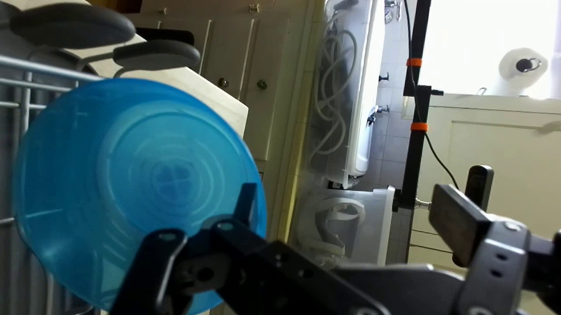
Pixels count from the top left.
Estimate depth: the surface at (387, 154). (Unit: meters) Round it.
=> Looks like 1.3 m.
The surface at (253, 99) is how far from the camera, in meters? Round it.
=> Roughly 1.0 m from the viewpoint.
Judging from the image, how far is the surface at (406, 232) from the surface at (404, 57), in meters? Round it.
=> My estimate is 0.7 m.
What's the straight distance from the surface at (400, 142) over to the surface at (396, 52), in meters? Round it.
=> About 0.4 m, straight-line.
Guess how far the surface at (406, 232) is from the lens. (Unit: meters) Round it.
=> Maybe 1.1 m.
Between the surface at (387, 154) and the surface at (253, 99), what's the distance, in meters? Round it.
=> 0.7 m
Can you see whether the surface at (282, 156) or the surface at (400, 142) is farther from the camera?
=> The surface at (400, 142), by depth.
